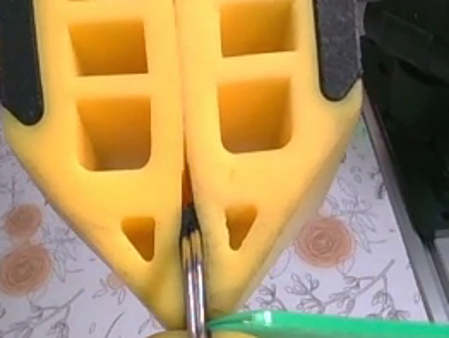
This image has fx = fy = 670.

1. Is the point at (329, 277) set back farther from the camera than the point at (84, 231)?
yes
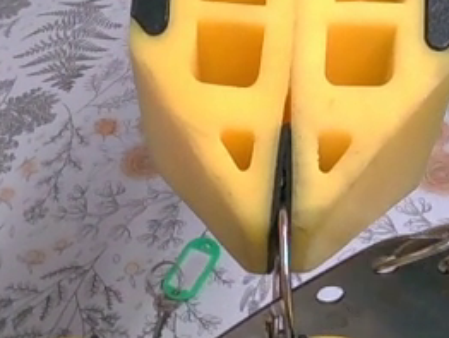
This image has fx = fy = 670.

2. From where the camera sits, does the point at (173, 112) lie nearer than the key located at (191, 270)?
yes
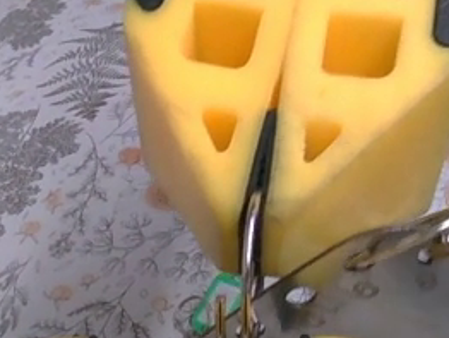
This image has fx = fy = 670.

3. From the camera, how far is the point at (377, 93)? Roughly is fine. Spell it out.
nine centimetres
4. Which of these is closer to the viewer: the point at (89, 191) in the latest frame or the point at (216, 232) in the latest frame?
the point at (216, 232) in the latest frame
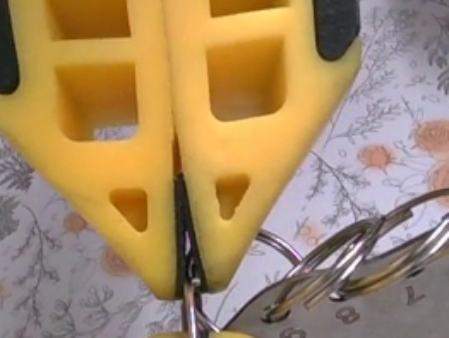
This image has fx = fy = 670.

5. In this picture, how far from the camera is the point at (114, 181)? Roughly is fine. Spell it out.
nine centimetres
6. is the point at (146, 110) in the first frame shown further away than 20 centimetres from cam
no
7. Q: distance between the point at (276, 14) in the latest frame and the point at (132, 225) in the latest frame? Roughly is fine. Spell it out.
three centimetres
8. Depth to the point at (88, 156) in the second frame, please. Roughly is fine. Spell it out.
forty-nine centimetres
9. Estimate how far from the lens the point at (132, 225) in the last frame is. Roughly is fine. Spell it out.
nine centimetres
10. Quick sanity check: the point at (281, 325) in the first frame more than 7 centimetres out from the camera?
yes
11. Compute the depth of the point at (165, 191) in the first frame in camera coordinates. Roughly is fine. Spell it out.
nine centimetres
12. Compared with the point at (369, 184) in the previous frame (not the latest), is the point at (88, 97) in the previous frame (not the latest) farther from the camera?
yes
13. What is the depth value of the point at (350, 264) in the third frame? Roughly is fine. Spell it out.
nine centimetres
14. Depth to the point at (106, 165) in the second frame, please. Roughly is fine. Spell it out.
forty-nine centimetres
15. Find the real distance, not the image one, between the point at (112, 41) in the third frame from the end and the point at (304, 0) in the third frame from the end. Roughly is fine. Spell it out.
fifty-three centimetres
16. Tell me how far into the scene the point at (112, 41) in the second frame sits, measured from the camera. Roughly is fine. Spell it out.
sixty-one centimetres
